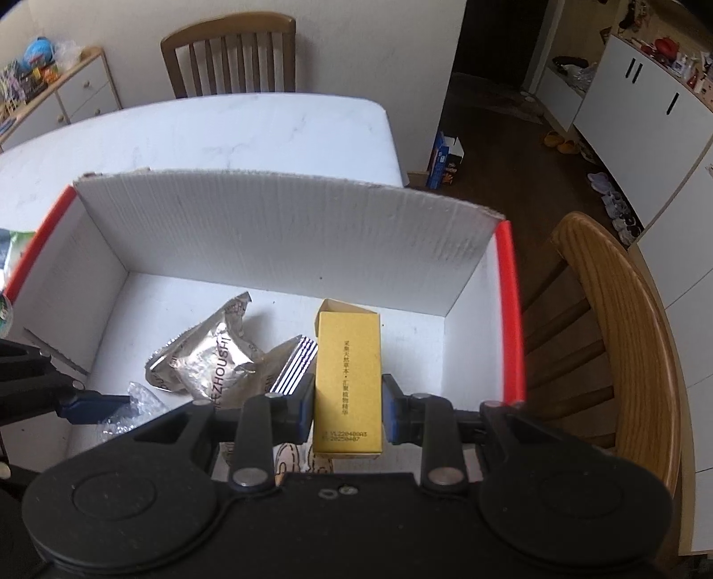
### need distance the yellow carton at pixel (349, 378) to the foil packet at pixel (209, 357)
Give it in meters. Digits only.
0.092

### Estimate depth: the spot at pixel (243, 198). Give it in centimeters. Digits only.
17.2

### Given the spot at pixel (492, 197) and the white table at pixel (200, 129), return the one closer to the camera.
white table at pixel (200, 129)

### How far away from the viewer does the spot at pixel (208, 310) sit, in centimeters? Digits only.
23.9

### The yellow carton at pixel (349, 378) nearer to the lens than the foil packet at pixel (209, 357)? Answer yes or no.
Yes

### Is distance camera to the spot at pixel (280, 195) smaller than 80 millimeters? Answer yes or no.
No

